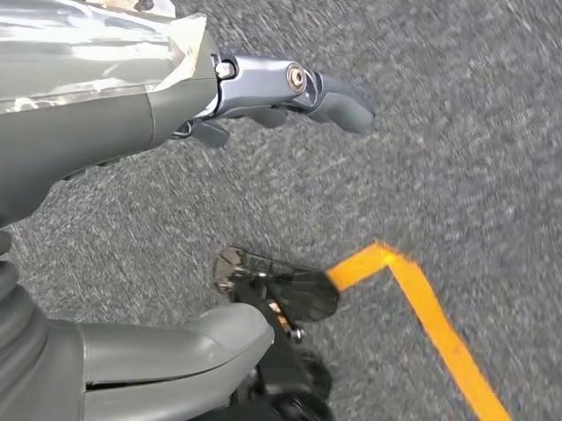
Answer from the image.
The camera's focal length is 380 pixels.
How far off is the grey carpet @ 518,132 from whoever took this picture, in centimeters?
~34 cm
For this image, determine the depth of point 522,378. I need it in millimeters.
~375 mm
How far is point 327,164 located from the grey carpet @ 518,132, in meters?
~0.18 m
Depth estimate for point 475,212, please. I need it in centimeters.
~36 cm
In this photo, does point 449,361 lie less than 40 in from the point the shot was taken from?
Yes
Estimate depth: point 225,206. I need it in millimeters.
~432 mm
